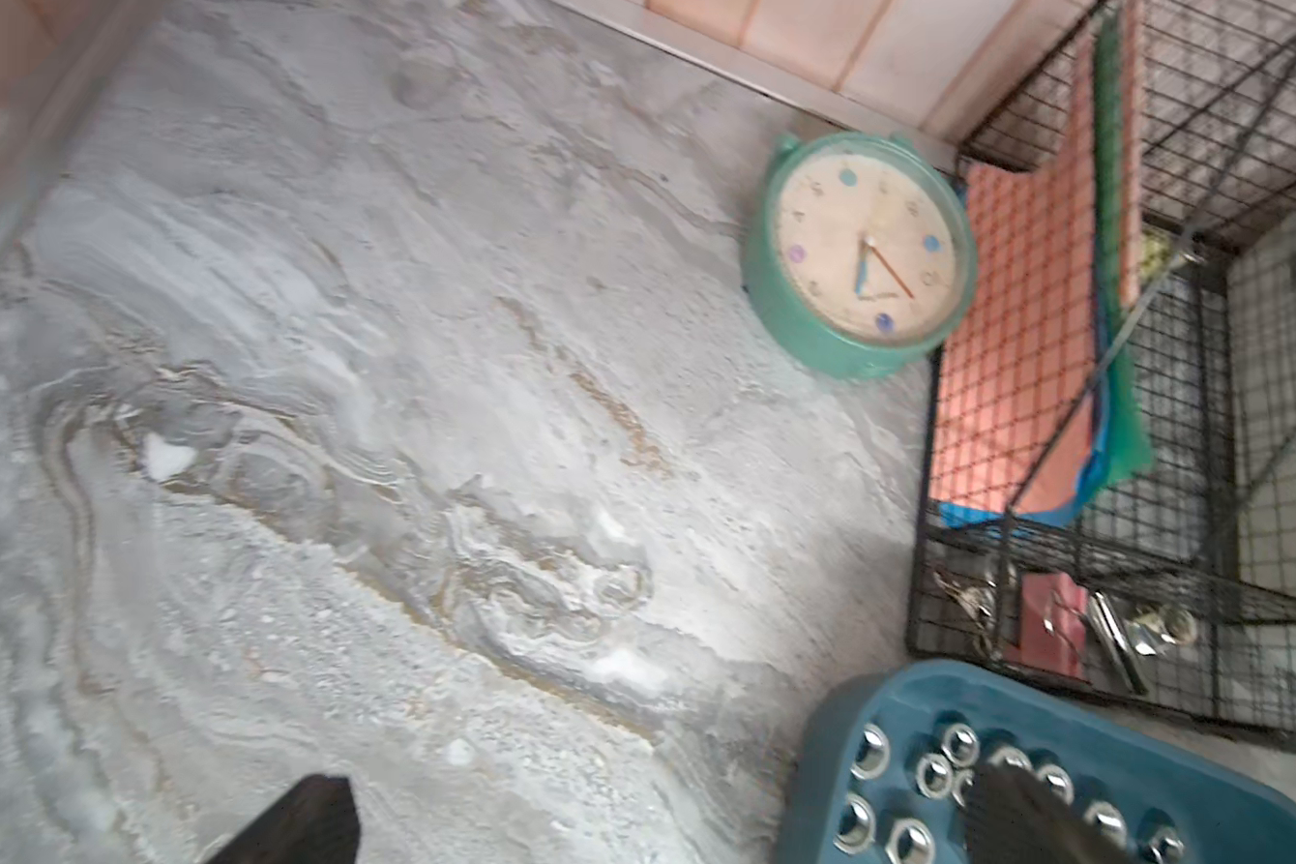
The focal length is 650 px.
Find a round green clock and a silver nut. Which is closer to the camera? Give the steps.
Round green clock: at (862, 246), depth ≈ 34.9 cm
Silver nut: at (913, 842), depth ≈ 30.4 cm
Depths: 30.4 < 34.9
Closer: silver nut
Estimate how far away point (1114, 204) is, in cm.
27.0
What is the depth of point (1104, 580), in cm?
35.8
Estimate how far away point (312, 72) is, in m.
0.350
